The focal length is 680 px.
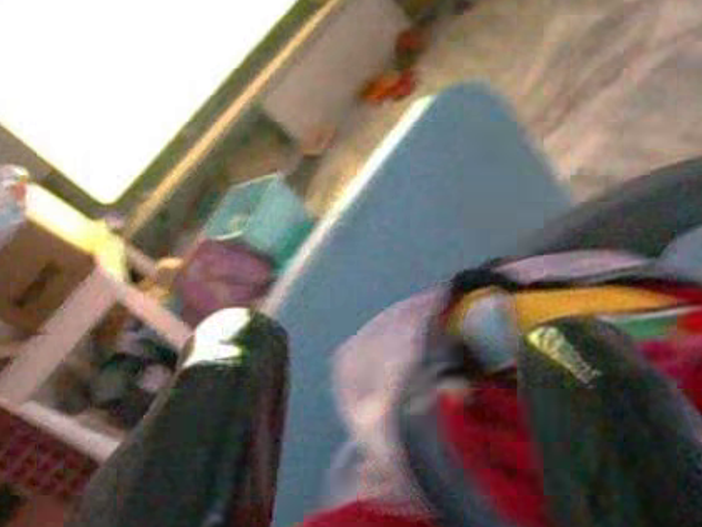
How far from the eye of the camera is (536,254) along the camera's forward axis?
342 millimetres

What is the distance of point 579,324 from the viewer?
0.303ft

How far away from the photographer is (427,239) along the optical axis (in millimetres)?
403

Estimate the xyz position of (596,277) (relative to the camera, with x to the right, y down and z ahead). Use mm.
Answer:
(91, 5, 249)

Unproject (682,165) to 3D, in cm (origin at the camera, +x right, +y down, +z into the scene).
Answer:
(15.3, -4.5, 30.9)

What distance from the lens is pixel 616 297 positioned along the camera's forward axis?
0.743 ft

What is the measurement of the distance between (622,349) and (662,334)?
0.439 ft

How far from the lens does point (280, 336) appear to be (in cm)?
9.4

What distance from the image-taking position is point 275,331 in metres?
0.094

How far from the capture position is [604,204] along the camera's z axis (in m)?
0.332

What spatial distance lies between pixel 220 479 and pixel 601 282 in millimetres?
210

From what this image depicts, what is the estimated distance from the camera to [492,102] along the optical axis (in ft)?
1.385

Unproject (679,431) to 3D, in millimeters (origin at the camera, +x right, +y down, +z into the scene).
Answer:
(33, 17, 66)

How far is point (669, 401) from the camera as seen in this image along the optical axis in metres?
0.071
